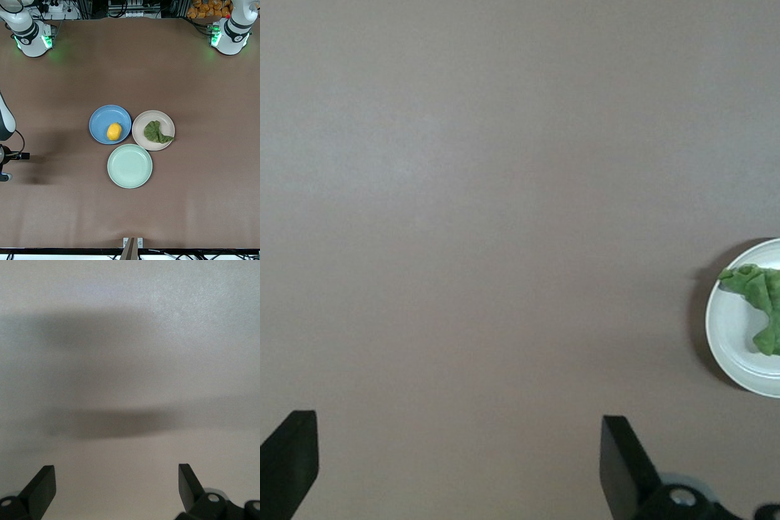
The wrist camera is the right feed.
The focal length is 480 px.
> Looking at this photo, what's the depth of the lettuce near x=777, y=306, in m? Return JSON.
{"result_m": 0.598}
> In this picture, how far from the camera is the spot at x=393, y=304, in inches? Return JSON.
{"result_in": 24.7}
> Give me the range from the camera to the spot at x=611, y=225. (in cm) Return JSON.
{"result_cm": 61.3}
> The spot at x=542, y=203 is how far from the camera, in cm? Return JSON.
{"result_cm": 61.1}
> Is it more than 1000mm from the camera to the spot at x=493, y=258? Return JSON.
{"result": false}
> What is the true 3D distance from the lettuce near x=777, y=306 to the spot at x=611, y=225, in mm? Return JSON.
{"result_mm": 219}
